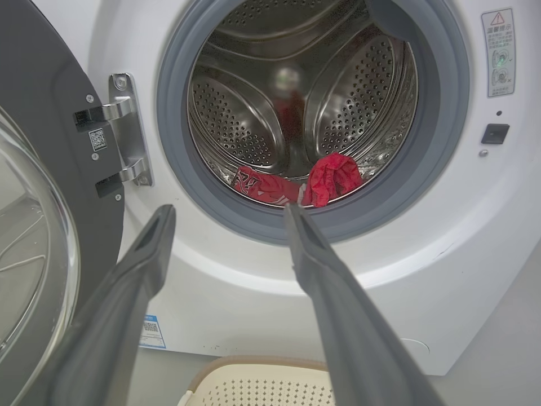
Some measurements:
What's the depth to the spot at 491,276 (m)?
approximately 0.407 m
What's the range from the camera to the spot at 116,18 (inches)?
approximately 10.3 in
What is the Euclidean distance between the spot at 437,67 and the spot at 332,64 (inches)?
approximately 16.1 in
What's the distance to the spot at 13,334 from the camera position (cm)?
approximately 22.8 cm
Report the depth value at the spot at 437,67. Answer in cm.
approximately 28.8 cm
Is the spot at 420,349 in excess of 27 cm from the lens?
yes
